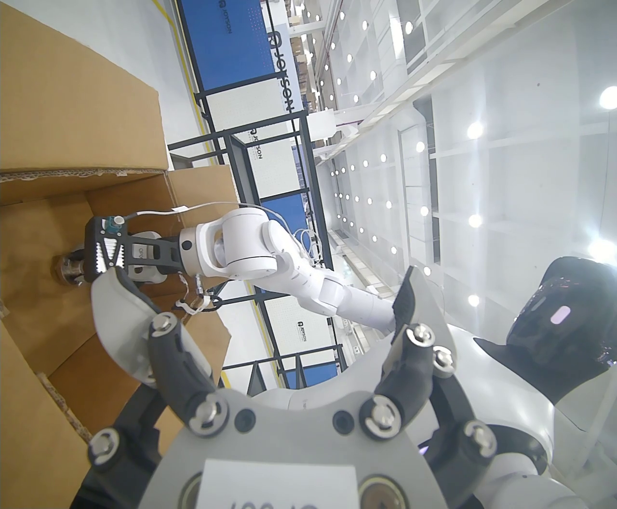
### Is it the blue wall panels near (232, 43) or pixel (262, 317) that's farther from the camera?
pixel (262, 317)

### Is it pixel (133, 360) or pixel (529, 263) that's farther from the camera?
pixel (529, 263)

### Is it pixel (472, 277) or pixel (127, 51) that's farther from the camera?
pixel (472, 277)

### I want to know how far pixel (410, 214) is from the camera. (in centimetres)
about 612 centimeters

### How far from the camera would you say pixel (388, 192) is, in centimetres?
about 661 centimeters

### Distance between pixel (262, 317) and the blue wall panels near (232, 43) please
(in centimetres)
about 353 centimeters

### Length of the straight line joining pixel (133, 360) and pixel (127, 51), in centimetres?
about 238 centimeters

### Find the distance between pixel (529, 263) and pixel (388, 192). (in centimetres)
about 368 centimeters

